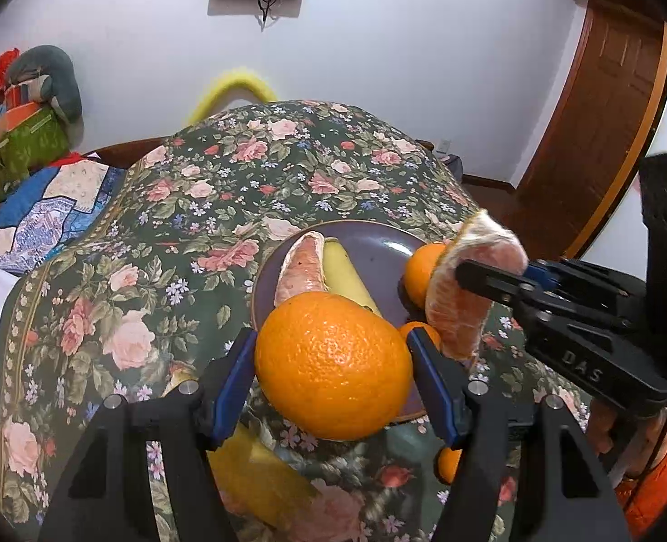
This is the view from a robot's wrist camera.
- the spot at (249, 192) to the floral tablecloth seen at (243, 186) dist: 1.8 cm
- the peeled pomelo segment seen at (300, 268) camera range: 20.7 cm
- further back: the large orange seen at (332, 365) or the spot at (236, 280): The spot at (236, 280)
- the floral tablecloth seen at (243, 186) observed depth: 38.3 cm
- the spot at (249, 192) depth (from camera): 37.6 cm
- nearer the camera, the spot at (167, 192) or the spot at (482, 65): The spot at (167, 192)
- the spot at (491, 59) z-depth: 111.6 cm
